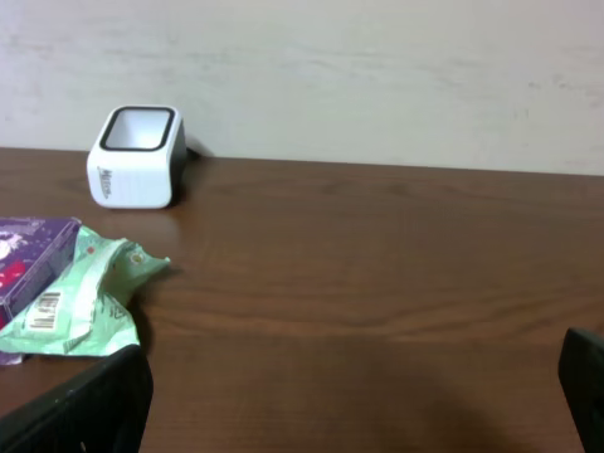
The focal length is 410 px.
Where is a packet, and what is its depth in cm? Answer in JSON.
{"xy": [74, 322], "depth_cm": 26.9}
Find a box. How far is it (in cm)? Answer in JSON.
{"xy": [8, 253], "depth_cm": 29.2}
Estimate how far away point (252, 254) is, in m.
0.407
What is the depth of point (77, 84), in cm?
55.1
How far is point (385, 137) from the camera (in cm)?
59.6
